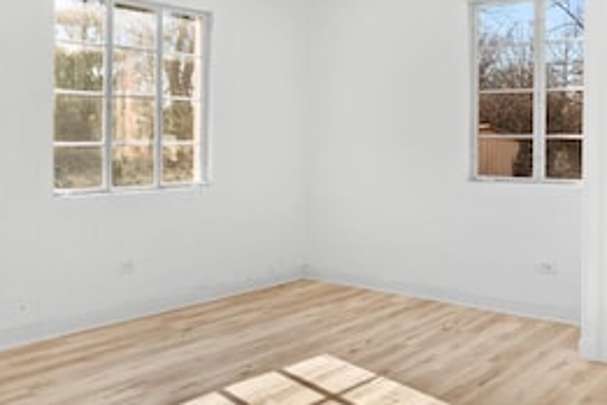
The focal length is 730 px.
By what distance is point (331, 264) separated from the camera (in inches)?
265

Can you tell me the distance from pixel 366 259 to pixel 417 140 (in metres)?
1.15

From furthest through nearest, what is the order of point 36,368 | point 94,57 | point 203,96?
point 203,96 > point 94,57 > point 36,368

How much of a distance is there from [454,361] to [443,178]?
1920mm

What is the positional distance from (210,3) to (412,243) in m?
2.59

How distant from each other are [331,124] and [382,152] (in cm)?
59

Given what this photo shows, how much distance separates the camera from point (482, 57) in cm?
585

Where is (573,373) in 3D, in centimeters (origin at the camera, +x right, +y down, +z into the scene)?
(149, 94, 435)

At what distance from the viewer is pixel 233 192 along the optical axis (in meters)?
6.10

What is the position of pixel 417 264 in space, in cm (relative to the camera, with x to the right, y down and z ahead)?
(92, 49, 620)

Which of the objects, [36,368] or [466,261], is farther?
[466,261]

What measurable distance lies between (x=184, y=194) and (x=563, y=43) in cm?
306

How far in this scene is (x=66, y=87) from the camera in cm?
475

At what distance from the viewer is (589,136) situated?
15.0 feet

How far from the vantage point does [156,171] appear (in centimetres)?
551

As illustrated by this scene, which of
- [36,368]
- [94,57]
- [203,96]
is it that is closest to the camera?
[36,368]

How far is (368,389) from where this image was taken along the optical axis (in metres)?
3.96

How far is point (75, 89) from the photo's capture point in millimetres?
4817

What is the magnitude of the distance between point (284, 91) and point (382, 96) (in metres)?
0.89

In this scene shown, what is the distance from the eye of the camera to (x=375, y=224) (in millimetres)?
6429

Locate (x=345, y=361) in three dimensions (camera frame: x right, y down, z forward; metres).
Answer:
(0.23, 0.93, 4.45)
